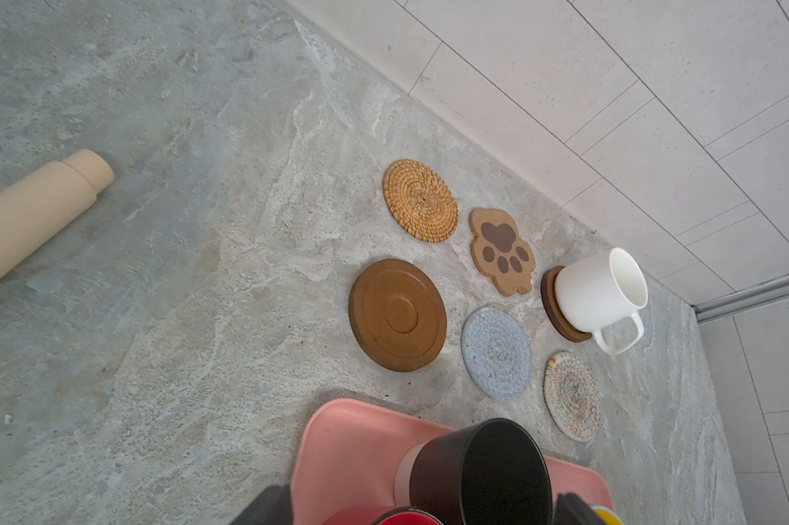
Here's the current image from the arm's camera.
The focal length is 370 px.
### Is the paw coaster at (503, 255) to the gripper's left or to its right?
right

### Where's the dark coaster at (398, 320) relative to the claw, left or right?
left

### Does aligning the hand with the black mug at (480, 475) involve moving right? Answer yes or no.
yes

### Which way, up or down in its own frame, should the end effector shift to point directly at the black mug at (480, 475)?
down

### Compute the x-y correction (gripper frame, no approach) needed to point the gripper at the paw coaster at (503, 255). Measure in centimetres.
right by 11.4 cm / down by 10.2 cm

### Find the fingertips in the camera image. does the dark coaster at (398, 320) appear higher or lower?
higher

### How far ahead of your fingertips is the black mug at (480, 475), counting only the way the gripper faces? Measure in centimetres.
15.3 cm

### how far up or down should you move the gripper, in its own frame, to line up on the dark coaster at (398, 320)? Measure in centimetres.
down by 10.7 cm

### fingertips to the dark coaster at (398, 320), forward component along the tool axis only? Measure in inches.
10.4 in

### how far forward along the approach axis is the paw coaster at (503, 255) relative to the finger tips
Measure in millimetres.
412 mm

